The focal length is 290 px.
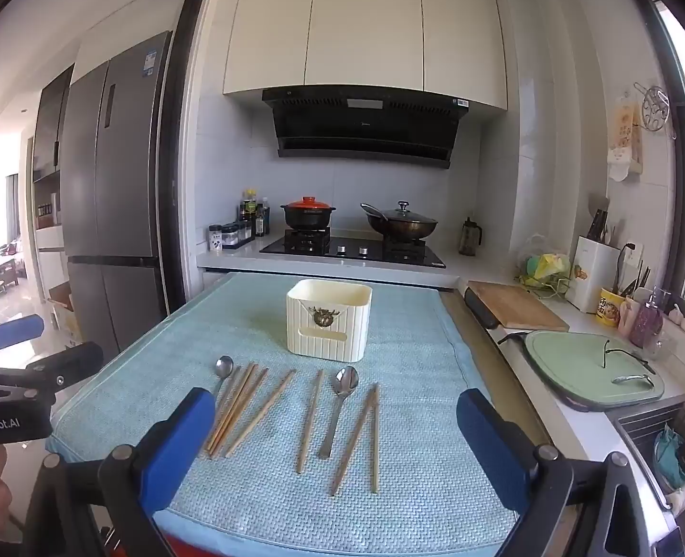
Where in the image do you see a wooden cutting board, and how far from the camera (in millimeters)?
[513,309], 684 millimeters

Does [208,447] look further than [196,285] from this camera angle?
No

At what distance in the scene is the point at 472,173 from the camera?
4.653ft

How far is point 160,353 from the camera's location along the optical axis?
53.2 centimetres

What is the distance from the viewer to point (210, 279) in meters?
1.126

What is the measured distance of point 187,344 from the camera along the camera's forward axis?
1.901ft

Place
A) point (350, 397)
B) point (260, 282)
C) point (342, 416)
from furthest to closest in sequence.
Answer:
1. point (260, 282)
2. point (350, 397)
3. point (342, 416)

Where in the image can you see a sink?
(643,436)

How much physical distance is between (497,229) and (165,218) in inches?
54.59

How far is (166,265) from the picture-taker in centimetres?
104.1

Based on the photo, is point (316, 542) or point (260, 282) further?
point (260, 282)

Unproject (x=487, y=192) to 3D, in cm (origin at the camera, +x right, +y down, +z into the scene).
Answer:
(71.1, -43.1, 128.0)

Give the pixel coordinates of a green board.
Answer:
[587, 368]

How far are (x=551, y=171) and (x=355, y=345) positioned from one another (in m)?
1.078

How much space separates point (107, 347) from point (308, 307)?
1502 mm

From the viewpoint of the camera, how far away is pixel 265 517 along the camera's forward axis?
24.0 centimetres

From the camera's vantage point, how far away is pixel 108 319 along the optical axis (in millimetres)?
1189

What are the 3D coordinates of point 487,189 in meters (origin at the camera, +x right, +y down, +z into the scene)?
(0.717, -0.454, 1.287)

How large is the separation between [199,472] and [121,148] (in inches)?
51.36

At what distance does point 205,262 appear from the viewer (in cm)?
109.6
